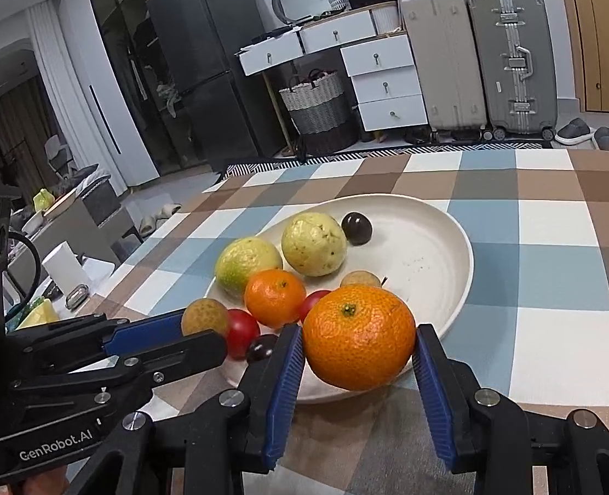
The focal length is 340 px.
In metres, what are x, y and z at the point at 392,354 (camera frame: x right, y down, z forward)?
(0.030, 0.038, 0.111)

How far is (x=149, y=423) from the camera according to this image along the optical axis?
7.0 centimetres

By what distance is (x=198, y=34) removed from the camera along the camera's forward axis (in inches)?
68.61

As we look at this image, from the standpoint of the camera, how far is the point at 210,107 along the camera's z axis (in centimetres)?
207.5

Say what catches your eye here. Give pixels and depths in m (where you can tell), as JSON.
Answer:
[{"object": "brown fruit", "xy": [202, 315]}, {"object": "orange", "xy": [357, 337], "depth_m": 0.112}, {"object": "table", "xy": [587, 269], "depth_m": 0.175}, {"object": "plate", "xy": [451, 257], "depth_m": 0.226}]

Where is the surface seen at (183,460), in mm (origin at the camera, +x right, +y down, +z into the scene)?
(-32, 52, 68)

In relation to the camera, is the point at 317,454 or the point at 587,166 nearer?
the point at 317,454

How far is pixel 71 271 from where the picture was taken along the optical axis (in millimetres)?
701

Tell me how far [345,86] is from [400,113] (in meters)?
0.43

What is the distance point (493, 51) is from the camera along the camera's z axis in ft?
3.82

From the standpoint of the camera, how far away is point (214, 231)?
0.44m

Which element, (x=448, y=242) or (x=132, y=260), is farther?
(x=132, y=260)

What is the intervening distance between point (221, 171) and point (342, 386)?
2.43 meters

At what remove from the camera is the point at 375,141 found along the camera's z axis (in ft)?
6.32

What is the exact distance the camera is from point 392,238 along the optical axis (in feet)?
0.92

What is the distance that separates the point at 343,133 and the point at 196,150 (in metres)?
1.26

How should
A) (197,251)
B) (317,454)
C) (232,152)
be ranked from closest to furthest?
(317,454) < (197,251) < (232,152)

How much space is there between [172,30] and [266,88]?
0.81m
